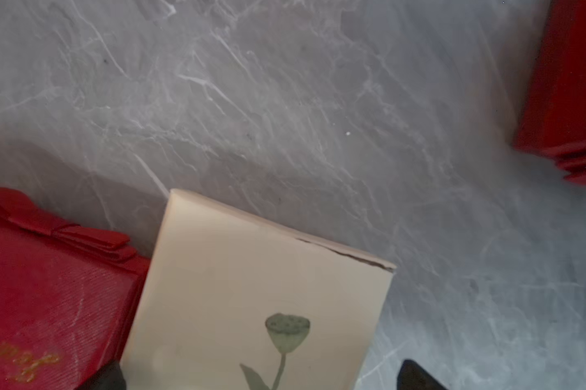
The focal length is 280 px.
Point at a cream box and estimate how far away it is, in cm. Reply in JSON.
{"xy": [236, 284], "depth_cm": 10.1}
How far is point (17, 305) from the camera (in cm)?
10.1
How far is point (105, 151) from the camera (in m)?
0.133
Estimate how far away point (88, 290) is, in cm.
10.1
